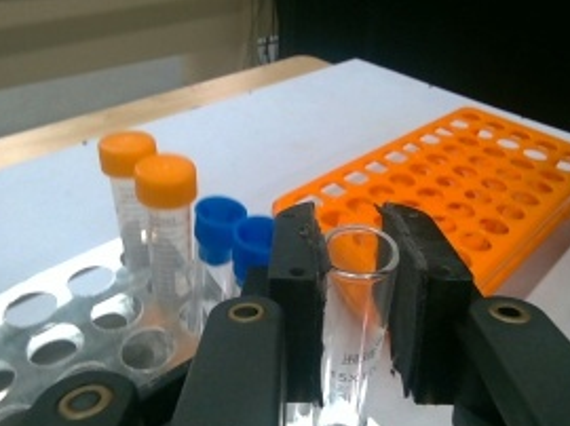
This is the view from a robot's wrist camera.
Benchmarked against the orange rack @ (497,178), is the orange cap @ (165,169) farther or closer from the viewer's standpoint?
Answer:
closer
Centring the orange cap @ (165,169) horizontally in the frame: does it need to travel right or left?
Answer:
right
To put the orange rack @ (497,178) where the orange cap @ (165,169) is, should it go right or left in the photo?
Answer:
left
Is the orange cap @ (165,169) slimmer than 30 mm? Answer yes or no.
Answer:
yes
